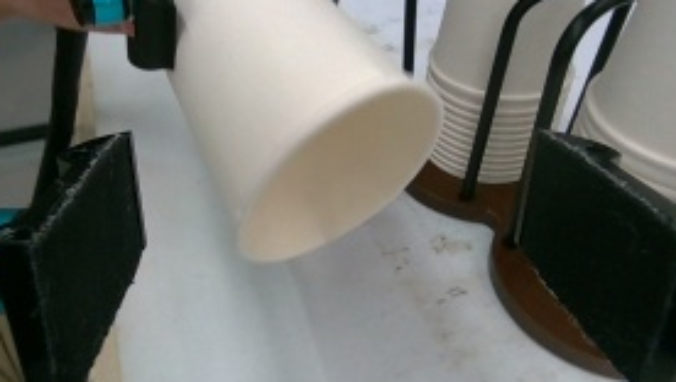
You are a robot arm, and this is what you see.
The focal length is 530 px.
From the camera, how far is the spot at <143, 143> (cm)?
35.8 centimeters.
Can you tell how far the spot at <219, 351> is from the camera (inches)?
Looks like 9.5 inches.
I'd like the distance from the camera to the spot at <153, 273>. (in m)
The camera is 0.275 meters from the spot at <153, 273>.
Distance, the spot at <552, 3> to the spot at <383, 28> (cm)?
I'd say 24.4 centimeters.
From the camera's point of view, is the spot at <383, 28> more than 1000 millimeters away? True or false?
False.
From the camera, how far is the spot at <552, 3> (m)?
Somewhere near 0.247 meters.
